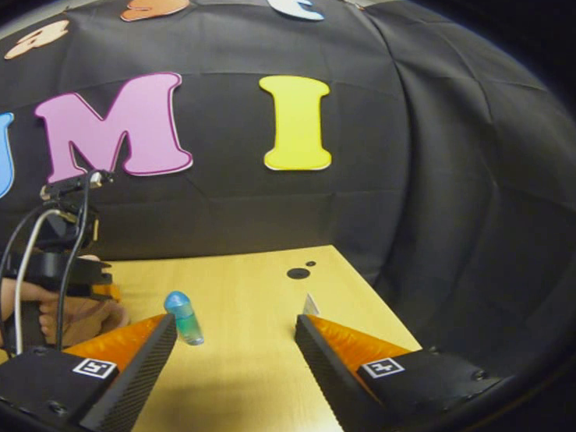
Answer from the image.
How far from the camera would you say point (281, 354) is? Answer: Roughly 13.3 inches
How far off is point (278, 167) from whoever took this picture? Answer: Roughly 21.7 inches
What's the depth of the bottle seen at (183, 316) in this frame? Answer: Roughly 11.7 inches
From this vantage point, how far off is point (114, 355)? Answer: Roughly 2.8 inches
